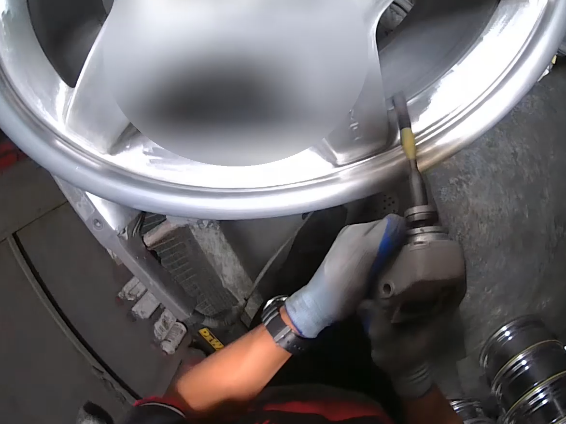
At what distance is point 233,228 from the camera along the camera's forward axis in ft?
4.03

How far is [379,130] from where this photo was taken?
0.25 meters

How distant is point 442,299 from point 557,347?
150.2cm

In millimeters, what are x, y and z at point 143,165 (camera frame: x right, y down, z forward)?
(-135, -46, 260)

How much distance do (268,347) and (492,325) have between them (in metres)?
1.43

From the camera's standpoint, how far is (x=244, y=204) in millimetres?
284

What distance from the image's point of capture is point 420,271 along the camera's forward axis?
19.8cm

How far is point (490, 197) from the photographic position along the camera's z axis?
972mm

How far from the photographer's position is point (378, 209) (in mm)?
1067

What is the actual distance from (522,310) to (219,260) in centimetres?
150.9

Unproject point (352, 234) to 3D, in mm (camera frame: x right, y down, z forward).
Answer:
(65, 21, 270)

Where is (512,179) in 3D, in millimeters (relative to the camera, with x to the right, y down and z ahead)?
(909, -151, 924)

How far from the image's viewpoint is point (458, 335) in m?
1.17

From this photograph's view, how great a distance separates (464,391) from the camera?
4.105ft

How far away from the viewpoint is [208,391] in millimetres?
267
